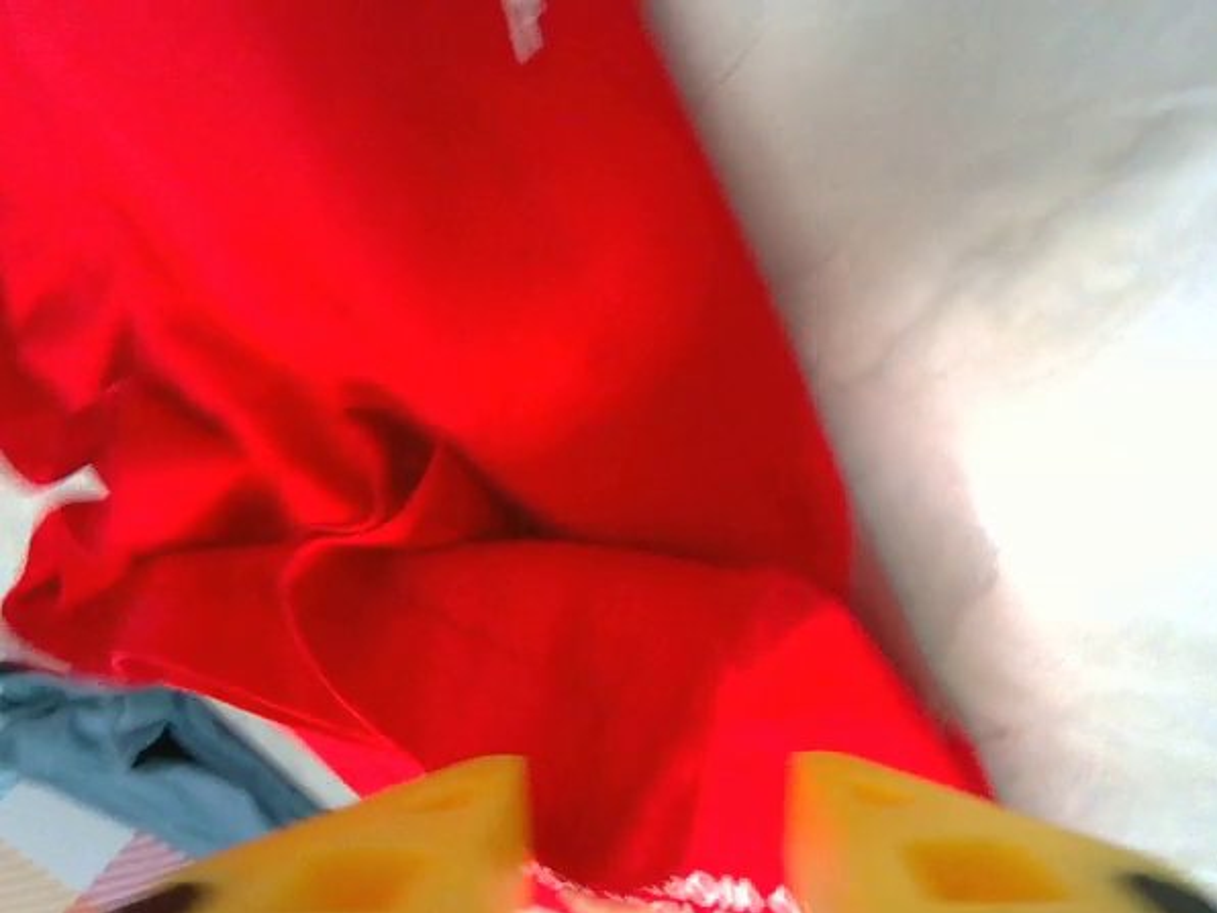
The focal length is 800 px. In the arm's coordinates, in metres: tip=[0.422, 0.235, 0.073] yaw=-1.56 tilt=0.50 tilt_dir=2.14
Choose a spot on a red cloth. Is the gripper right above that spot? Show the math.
Red cloth: pixel (393, 315)
Going straight down, the gripper lands at: (787, 524)
Gap right in the picture ≈ -0.063 m
Gap up in the picture ≈ 0.028 m
Picture right, in the arm's axes = (cos(yaw), sin(yaw)) = (cos(-1.56), sin(-1.56)) = (0.011, -1.000)
Picture up, in the arm's axes = (-sin(yaw), cos(yaw)) = (1.000, 0.011)
Move = gap right × picture right + gap up × picture up = -0.063 × (0.011, -1.000) + 0.028 × (1.000, 0.011) = (0.027, 0.063) m
New position = tip + move = (0.422, 0.235) + (0.027, 0.063) = (0.449, 0.298) m
Length of the move = √(0.027² + 0.063²) = 0.069 m
Lined up (within 0.02 m)? 0.069 ≥ 0.02, so no
